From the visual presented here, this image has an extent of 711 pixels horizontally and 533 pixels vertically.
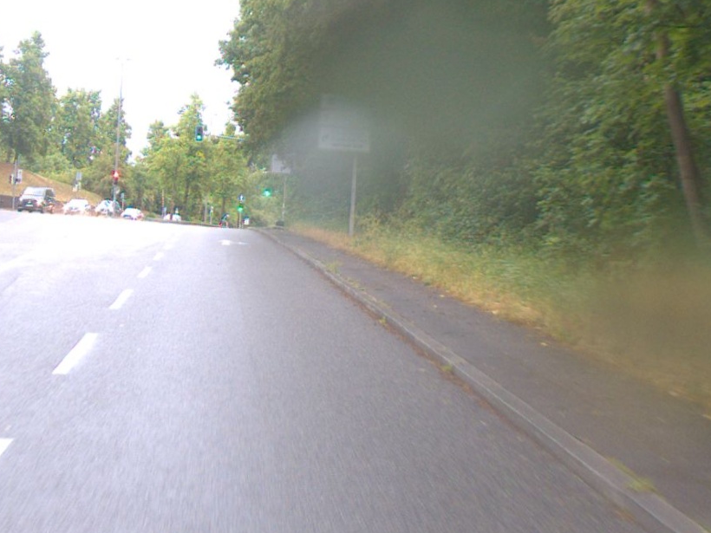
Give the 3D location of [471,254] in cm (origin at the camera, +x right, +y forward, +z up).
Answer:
(164, 2005, 18)

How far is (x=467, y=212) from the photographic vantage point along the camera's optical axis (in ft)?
81.3

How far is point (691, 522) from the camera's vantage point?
20.9 feet

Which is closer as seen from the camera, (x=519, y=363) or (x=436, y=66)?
(x=519, y=363)

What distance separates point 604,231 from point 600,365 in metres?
9.08

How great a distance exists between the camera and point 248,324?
1533 cm

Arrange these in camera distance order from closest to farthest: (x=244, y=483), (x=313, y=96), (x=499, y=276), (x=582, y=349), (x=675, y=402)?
(x=244, y=483)
(x=675, y=402)
(x=582, y=349)
(x=499, y=276)
(x=313, y=96)

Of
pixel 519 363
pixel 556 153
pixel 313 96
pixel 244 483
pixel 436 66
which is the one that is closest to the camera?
pixel 244 483

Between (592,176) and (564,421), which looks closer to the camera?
(564,421)

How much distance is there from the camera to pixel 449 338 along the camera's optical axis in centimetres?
1348

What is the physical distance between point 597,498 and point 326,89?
110ft

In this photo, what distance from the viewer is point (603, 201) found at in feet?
66.7

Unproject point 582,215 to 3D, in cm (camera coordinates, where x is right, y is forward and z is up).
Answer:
(323, 2019, 70)

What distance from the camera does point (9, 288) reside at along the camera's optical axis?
18872mm

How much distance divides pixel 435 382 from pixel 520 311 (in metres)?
4.92

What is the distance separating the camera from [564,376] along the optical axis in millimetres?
10930

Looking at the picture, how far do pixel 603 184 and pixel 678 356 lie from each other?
21.3 ft

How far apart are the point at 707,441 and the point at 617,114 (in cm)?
981

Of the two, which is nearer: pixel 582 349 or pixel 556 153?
pixel 582 349

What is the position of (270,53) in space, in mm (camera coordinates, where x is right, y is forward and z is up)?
(-2474, 40612, 5936)

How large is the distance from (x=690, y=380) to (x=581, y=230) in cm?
1006

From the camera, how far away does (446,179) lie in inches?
1051

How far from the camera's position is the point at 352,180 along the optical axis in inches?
2105
